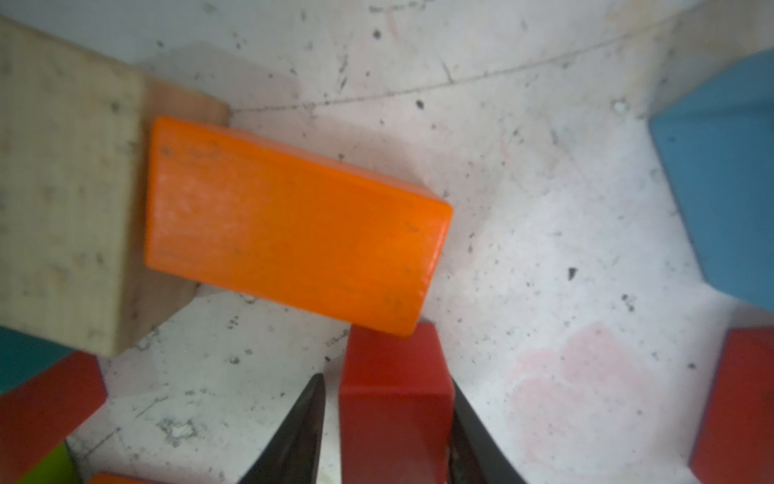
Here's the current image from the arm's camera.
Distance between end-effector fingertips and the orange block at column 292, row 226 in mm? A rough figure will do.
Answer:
69 millimetres
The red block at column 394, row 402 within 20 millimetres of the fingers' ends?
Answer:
No
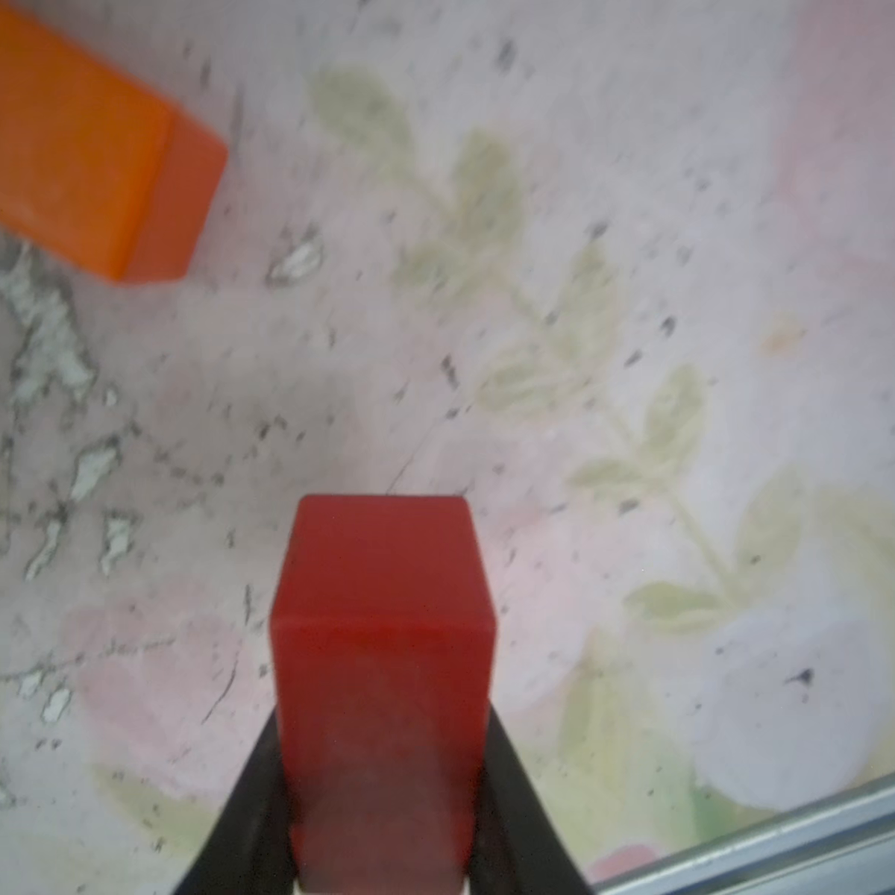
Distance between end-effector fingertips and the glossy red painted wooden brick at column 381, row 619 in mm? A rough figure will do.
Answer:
44 millimetres
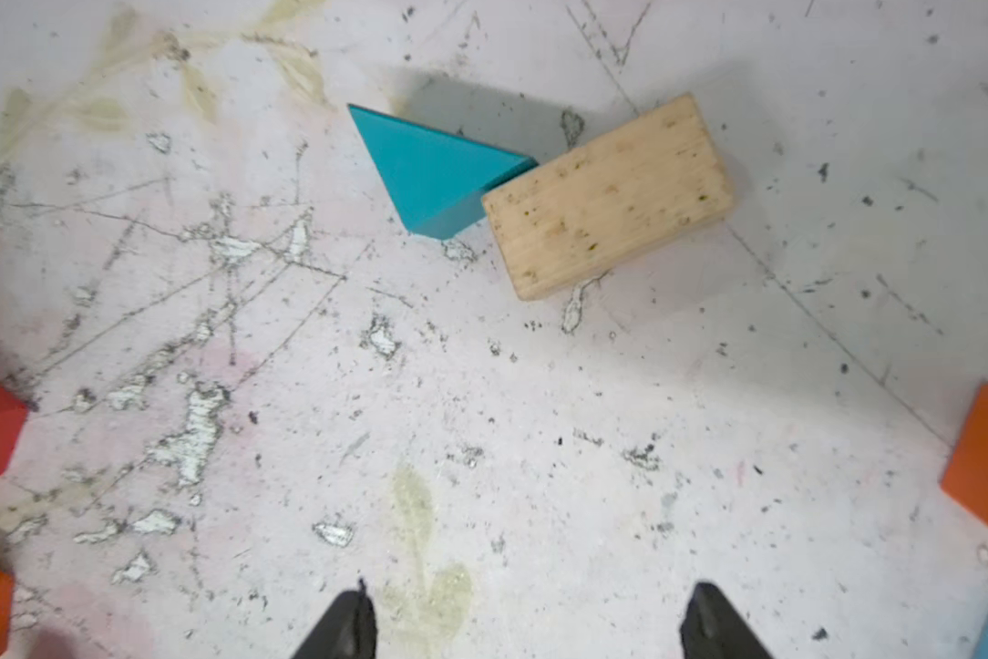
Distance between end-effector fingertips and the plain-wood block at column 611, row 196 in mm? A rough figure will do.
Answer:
97 millimetres
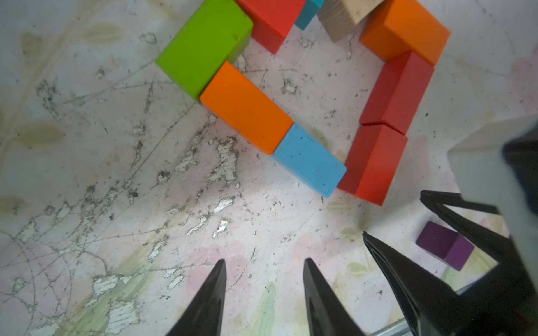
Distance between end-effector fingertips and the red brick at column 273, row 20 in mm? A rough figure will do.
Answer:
141 millimetres
